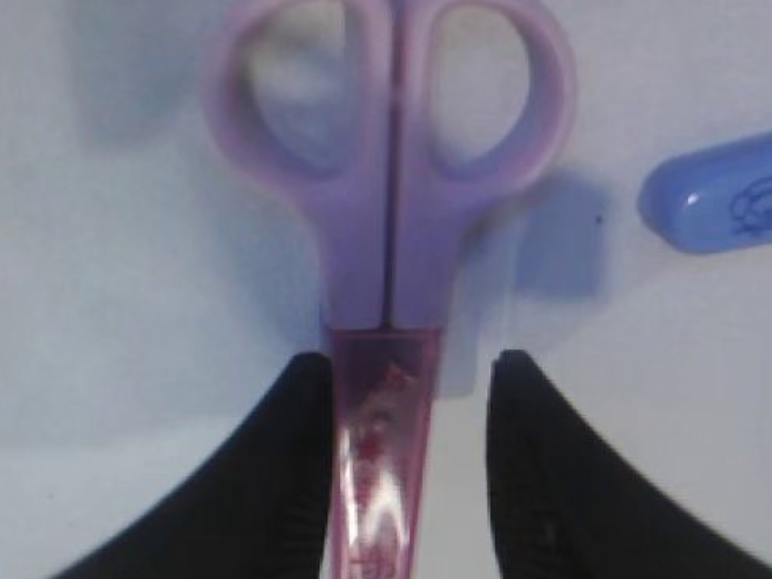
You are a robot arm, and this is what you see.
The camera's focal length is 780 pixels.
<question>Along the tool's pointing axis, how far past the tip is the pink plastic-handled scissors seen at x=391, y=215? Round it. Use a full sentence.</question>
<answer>In the pointing direction, the distance still to close between the jaws and the pink plastic-handled scissors seen at x=391, y=215 is 1 centimetre.</answer>
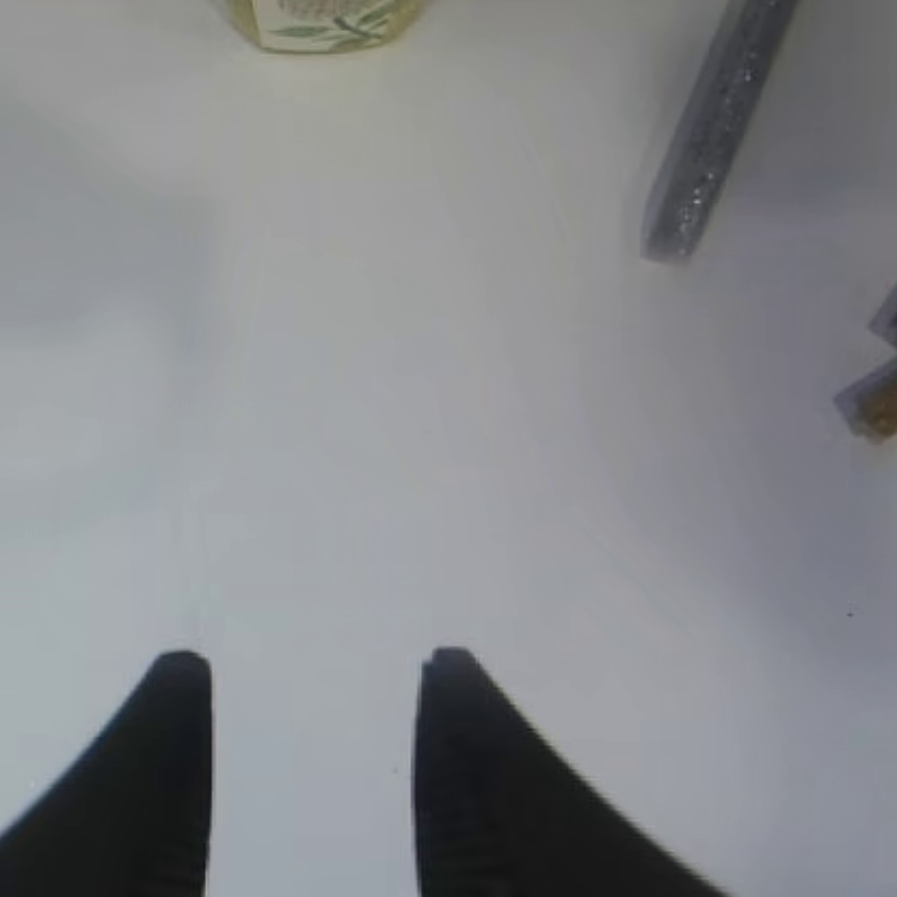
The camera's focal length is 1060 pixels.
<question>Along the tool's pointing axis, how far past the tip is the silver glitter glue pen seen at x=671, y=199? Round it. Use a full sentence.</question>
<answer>In the pointing direction, the distance still to close between the jaws and the silver glitter glue pen seen at x=671, y=199 is 24 centimetres.</answer>
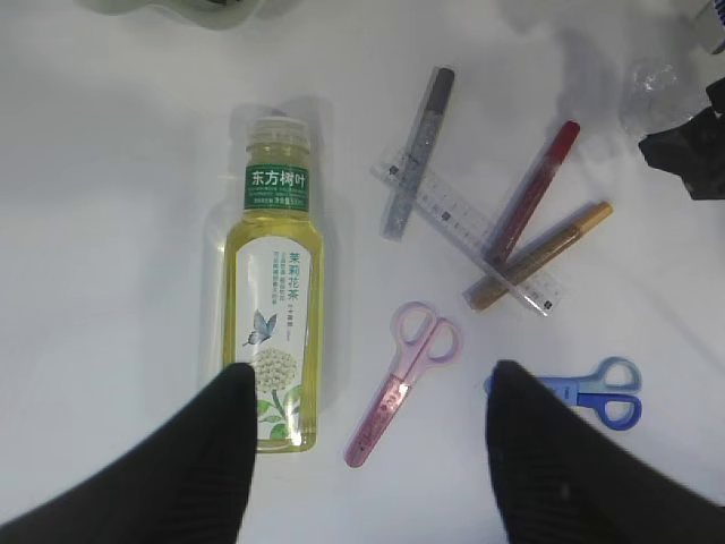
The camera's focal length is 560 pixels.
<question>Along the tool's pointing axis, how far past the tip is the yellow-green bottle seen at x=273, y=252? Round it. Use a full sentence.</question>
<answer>In the pointing direction, the distance still to close between the jaws and the yellow-green bottle seen at x=273, y=252 is 21 centimetres.</answer>
